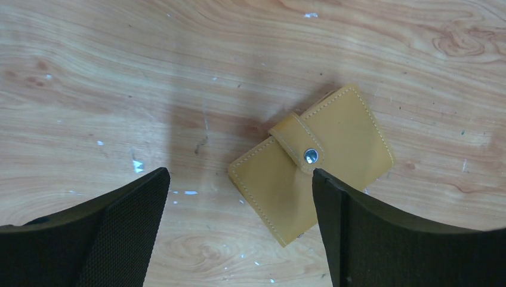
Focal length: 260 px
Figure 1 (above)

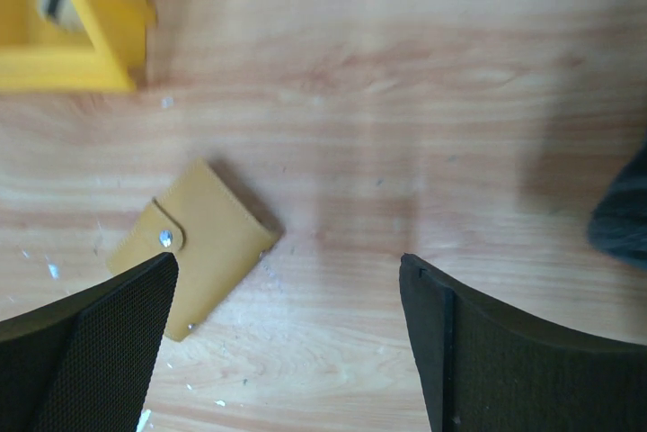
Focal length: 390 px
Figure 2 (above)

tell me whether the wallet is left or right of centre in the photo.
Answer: left
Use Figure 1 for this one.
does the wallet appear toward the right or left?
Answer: right
